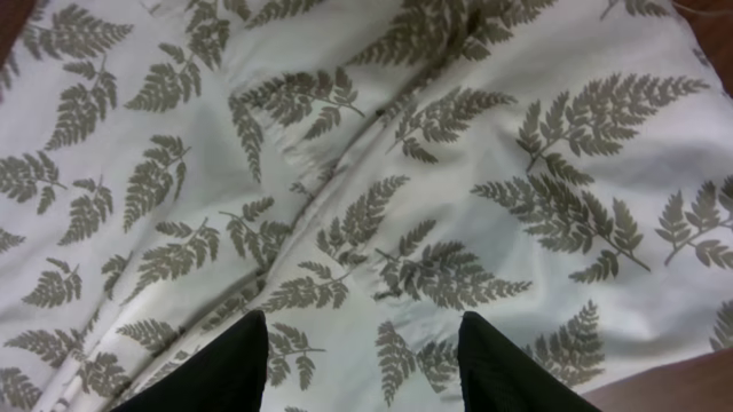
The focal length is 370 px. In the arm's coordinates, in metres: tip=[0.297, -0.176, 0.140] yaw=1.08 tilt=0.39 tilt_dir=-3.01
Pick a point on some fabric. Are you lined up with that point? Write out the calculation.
Fabric: at (357, 166)
Where the gripper would land: (416, 236)
Error right in the image: about -0.037 m
Error up in the image: about 0.043 m
Image right, in the arm's axes = (cos(yaw), sin(yaw)) = (cos(1.08), sin(1.08)) = (0.471, 0.882)
Image up, in the arm's axes = (-sin(yaw), cos(yaw)) = (-0.882, 0.471)
Move = error right * image right + error up * image up = -0.037 * (0.471, 0.882) + 0.043 * (-0.882, 0.471) = (-0.055, -0.012) m
New position = tip + move = (0.297, -0.176) + (-0.055, -0.012) = (0.242, -0.188) m
Length of the move = sqrt((-0.055)^2 + (-0.012)^2) = 0.056 m
Lined up (within 0.02 m)? 0.056 >= 0.02, so no
